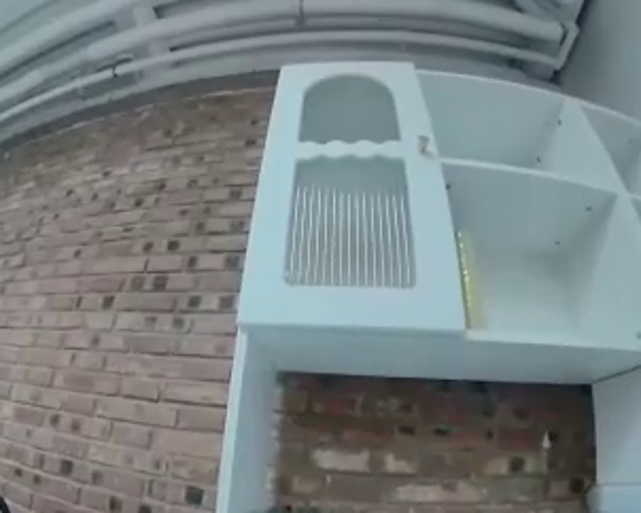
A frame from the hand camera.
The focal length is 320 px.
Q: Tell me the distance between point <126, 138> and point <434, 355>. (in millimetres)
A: It's about 1421 mm.
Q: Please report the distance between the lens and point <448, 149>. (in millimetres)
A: Somewhere near 899 mm.
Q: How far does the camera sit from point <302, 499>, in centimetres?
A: I'd estimate 53.9 cm.
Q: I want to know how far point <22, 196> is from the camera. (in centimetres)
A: Somewhere near 117.6 cm.
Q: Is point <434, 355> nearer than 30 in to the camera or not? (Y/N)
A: Y
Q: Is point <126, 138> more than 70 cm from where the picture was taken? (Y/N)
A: Y
